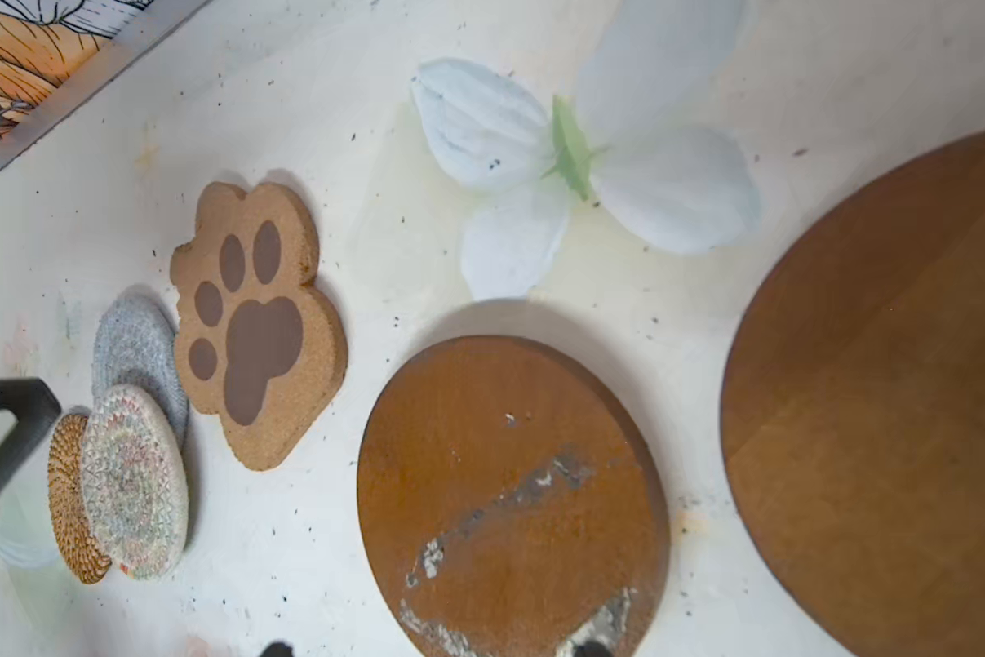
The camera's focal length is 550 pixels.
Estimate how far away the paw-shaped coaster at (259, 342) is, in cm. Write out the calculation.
True size: about 12.5 cm
Edges: (214, 183), (287, 453)
Apparent size = sqrt((287 - 214)^2 + (453 - 183)^2) = 280 px
Distance from the camera = focal length * true size / apparent size = 550 * 12.5 / 280 = 24.6 cm
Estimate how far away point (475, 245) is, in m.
0.18
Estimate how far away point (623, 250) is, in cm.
15.5
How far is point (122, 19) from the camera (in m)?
0.35
